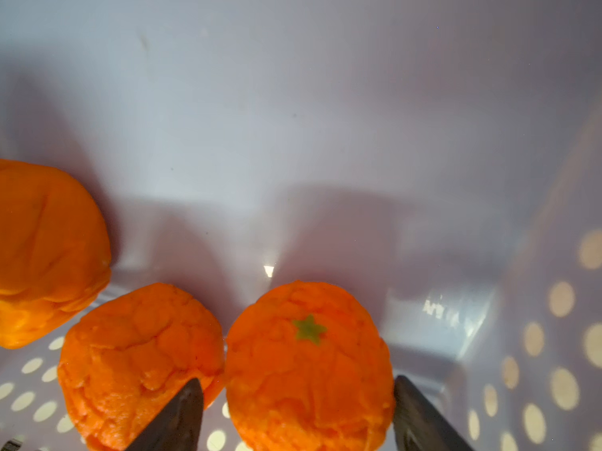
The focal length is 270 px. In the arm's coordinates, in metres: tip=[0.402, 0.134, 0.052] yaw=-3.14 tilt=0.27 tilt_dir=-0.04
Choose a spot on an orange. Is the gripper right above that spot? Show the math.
Orange: at (309, 372)
Where the gripper would land: (301, 392)
Offset right in the picture: about 0.005 m
Offset up in the picture: about 0.022 m
Picture right, in the arm's axes = (cos(yaw), sin(yaw)) = (cos(-3.14), sin(-3.14)) = (-1.000, -0.002)
Picture up, in the arm's axes = (-sin(yaw), cos(yaw)) = (0.002, -1.000)
Move = offset right * picture right + offset up * picture up = 0.005 * (-1.000, -0.002) + 0.022 * (0.002, -1.000) = (-0.005, -0.022) m
Target = tip + move = (0.402, 0.134) + (-0.005, -0.022) = (0.397, 0.112) m
Distance to move = sqrt((-0.005)^2 + (-0.022)^2) = 0.023 m
Lined up (within 0.02 m)? 0.023 >= 0.02, so no
